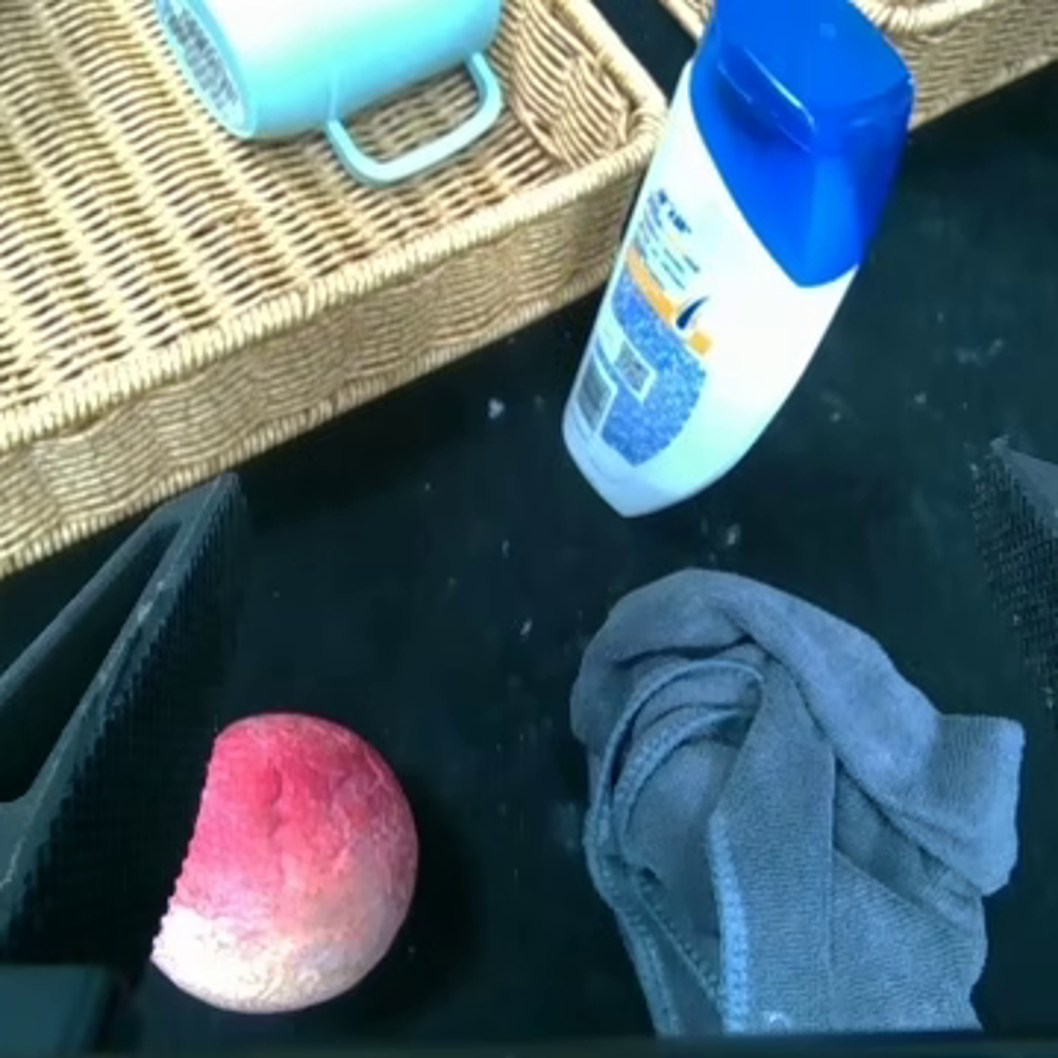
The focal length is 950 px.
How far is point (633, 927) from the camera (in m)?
0.253
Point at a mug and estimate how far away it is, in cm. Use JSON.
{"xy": [333, 60], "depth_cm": 30.7}
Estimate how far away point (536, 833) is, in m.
0.271
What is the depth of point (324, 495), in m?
0.303
